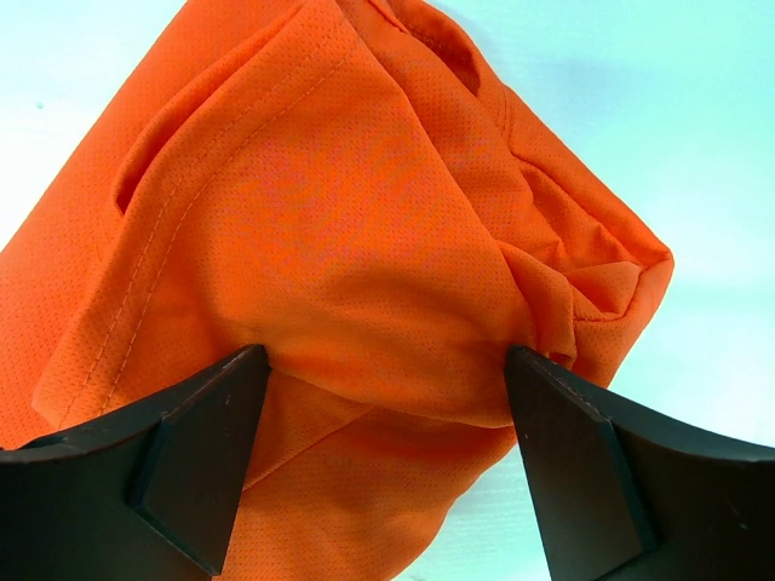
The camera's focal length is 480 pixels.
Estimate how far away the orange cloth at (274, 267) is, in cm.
14.0
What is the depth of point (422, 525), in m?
0.146
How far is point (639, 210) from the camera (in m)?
0.173
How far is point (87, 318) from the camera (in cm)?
11.8
